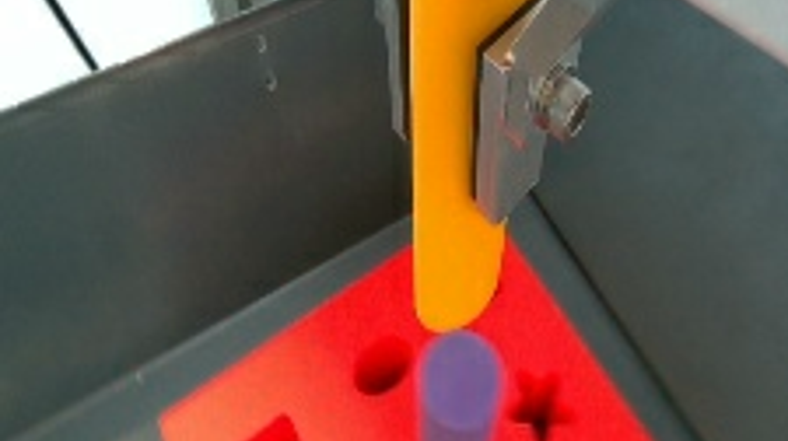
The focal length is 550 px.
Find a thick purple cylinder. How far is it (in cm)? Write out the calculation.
Position in the image: (460, 376)
Opposite edges: (422, 434), (492, 434)
Span in the image = 492 - 422 = 70 px
Real span ~ 2.8 cm
Depth = focal length * real span / span in the image = 550 * 2.8 / 70 = 22.0 cm
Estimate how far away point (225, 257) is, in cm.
37.7
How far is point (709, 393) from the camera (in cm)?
35.6
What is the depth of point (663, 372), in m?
0.376
